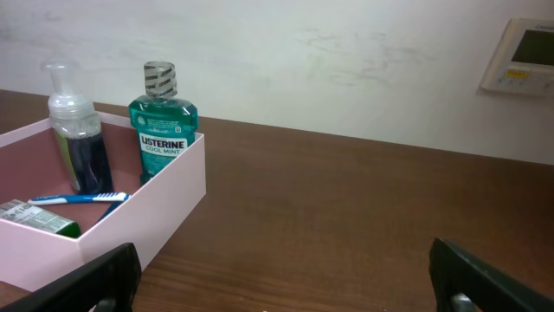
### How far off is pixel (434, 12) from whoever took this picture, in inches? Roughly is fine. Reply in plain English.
The distance from the camera to pixel (434, 12) is 19 in.

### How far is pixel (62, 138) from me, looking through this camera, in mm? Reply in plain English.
The camera is separated from pixel (62, 138) by 315 mm.

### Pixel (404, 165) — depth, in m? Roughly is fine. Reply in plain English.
Seen from the camera, pixel (404, 165) lies at a depth of 0.52 m.

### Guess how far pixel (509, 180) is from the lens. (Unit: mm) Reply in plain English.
In this image, the depth of pixel (509, 180) is roughly 515 mm.

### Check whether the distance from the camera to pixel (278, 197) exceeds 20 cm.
Yes

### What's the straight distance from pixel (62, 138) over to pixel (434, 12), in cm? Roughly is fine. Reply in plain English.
Going straight from pixel (62, 138) to pixel (434, 12) covers 60 cm.

